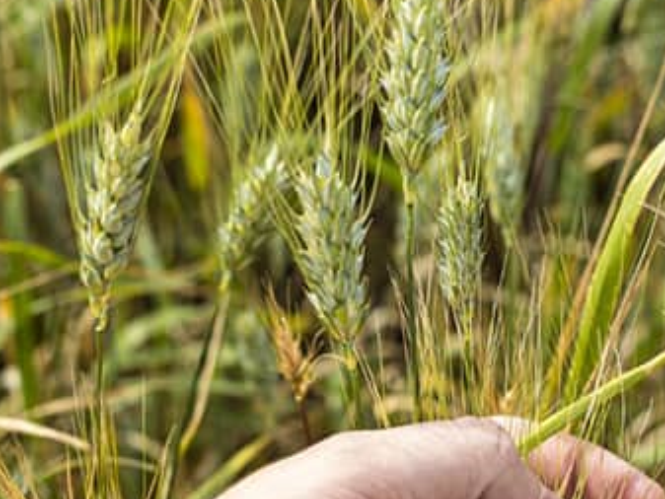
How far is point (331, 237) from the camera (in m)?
0.57
